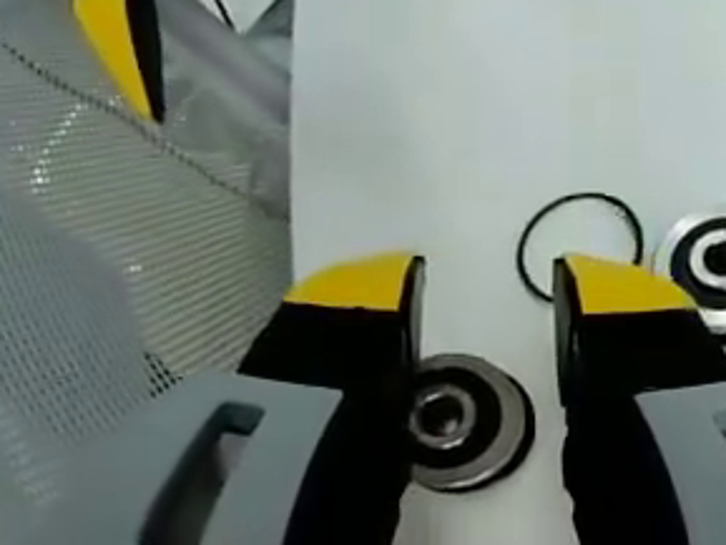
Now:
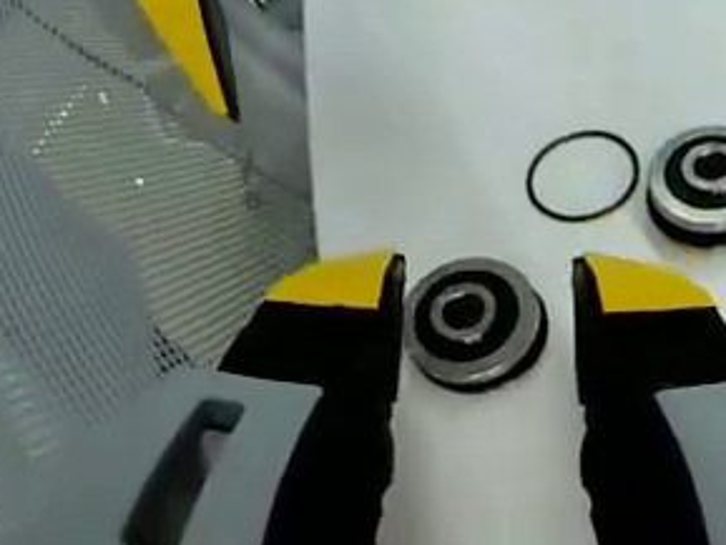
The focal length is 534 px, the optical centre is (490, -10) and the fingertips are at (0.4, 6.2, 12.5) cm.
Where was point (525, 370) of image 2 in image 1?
[515, 468]
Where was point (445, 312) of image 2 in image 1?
[425, 415]
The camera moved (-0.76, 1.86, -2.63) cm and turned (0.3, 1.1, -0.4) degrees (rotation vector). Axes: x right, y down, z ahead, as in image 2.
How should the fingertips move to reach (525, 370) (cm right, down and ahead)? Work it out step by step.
In image 1: (515, 468)
Lens distortion: too large to triangulate
Estimated depth ≈ 12.5 cm
Right of the camera ≈ 1.0 cm
Down from the camera ≈ 10.9 cm
From the fingertips = (right, down, depth) - fingertips = (1.0, 10.9, 12.5) - (0.4, 6.2, 12.5) = (0.6, 4.7, 0.0) cm
Between the fingers? no
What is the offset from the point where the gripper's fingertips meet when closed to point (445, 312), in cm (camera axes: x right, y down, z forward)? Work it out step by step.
In image 1: (425, 415)
Lens distortion: too large to triangulate
Estimated depth ≈ 13.4 cm
Right of the camera ≈ -1.3 cm
Down from the camera ≈ 9.3 cm
From the fingertips = (right, down, depth) - fingertips = (-1.3, 9.3, 13.4) - (0.4, 6.2, 12.5) = (-1.7, 3.1, 0.9) cm
Between the fingers? no
